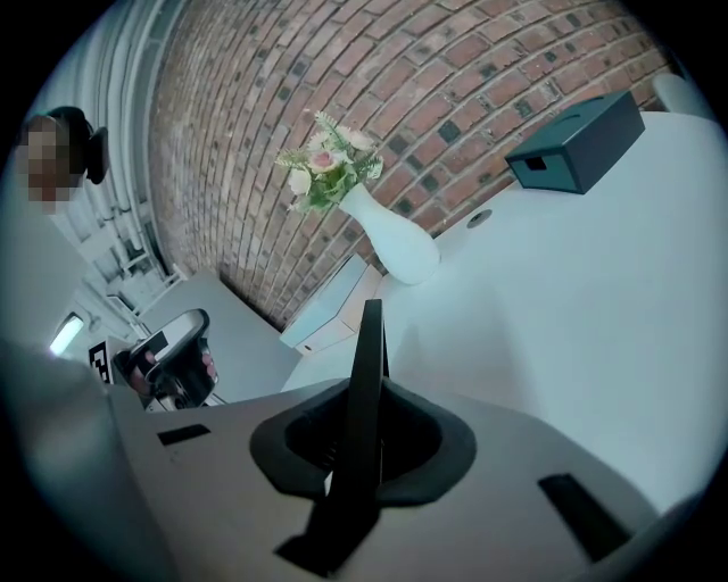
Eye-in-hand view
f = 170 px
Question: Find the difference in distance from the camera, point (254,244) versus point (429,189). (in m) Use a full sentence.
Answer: The range offset of point (254,244) beyond point (429,189) is 0.314 m.

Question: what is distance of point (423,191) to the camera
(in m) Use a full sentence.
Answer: Along the camera's viewing axis, point (423,191) is 0.381 m out.

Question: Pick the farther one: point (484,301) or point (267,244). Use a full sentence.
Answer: Measured from the camera, the farther of point (484,301) and point (267,244) is point (267,244).

